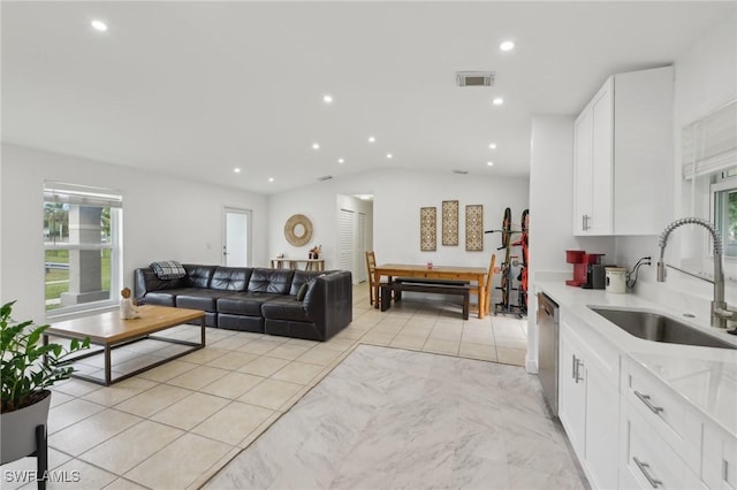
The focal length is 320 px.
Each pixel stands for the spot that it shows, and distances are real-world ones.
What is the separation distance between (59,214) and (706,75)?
260 inches

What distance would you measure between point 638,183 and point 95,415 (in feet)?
13.4

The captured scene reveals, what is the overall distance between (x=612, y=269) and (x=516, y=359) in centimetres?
138

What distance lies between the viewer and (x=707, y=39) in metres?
1.76

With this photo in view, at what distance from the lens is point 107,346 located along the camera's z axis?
2.66 metres

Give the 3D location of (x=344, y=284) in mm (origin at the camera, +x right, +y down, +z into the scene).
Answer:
(-324, 545, 4332)

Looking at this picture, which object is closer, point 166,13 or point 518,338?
point 166,13

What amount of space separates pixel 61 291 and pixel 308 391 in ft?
13.7

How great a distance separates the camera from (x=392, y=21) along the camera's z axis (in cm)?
203

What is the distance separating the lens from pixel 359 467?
176 cm

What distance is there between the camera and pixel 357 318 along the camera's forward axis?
5.02m

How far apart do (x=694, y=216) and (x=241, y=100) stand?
380 centimetres

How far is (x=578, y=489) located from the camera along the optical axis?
1607 mm

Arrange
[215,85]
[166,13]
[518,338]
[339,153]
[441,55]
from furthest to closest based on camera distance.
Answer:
[339,153] → [518,338] → [215,85] → [441,55] → [166,13]

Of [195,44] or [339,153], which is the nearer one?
[195,44]

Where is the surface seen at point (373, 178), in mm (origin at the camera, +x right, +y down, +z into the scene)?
(115, -1474, 7023)

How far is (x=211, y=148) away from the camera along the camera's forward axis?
4.70 meters

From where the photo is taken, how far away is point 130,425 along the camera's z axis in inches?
83.2

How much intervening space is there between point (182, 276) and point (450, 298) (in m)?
4.97

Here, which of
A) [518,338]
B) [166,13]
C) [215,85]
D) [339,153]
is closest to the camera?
[166,13]

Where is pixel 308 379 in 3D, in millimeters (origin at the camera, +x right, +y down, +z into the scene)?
(-541, 1201, 2824)

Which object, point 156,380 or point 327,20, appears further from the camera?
point 156,380

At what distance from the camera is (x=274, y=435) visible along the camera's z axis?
2031 millimetres
